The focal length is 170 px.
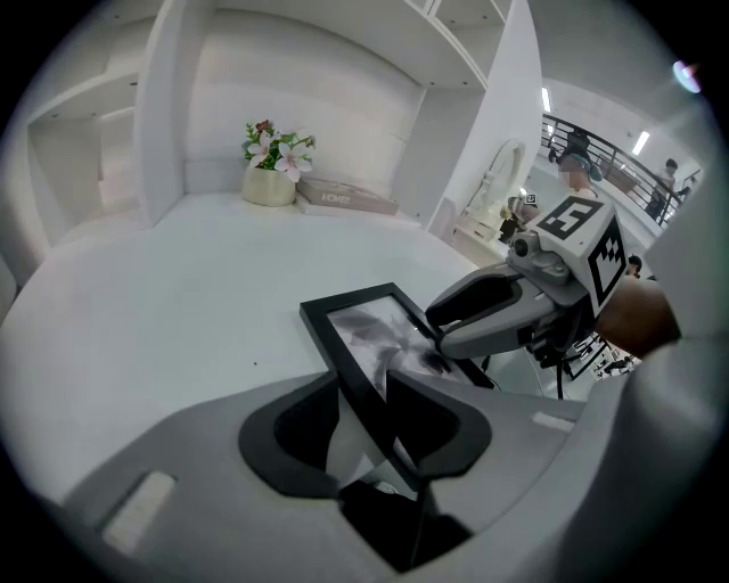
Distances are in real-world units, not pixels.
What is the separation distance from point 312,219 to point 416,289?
0.826ft

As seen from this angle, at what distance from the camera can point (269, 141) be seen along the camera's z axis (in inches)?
9.23

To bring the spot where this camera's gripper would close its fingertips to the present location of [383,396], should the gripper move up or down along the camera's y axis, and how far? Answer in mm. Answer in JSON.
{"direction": "down", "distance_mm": 21}

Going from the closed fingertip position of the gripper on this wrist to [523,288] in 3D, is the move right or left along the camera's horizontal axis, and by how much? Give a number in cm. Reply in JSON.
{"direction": "right", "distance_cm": 13.4}

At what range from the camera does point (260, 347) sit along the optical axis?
11.3 centimetres

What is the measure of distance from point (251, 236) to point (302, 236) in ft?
0.261

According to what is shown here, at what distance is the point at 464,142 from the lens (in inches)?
14.98

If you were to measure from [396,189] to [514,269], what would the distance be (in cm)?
61.6

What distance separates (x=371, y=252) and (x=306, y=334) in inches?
7.68

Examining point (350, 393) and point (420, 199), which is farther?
point (420, 199)

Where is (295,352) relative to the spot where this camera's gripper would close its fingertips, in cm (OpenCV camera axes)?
(-6.1, -0.6, 1.1)

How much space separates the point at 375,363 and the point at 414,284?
0.162 m

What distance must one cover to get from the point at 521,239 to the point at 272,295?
0.816 ft

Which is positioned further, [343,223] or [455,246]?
[455,246]

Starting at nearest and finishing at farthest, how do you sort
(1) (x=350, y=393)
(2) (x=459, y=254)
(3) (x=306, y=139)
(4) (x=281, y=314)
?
(1) (x=350, y=393), (4) (x=281, y=314), (3) (x=306, y=139), (2) (x=459, y=254)

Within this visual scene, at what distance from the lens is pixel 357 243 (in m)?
0.302

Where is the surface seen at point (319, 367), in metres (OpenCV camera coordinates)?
(-0.033, 0.056, 0.115)

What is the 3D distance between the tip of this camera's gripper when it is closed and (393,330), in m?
0.051

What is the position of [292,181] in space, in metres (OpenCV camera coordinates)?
(-0.165, -0.245, 0.333)

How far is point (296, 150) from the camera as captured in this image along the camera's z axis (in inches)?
9.30

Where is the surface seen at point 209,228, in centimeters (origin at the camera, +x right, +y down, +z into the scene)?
(-24.6, -9.7, 20.7)

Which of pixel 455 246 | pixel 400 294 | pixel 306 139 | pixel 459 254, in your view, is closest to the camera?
pixel 400 294

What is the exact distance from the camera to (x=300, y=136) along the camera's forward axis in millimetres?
374

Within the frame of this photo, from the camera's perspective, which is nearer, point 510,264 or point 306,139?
point 510,264

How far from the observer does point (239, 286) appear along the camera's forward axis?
0.488ft

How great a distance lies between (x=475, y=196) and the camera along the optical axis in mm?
1038

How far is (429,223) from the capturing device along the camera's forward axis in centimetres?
55.2
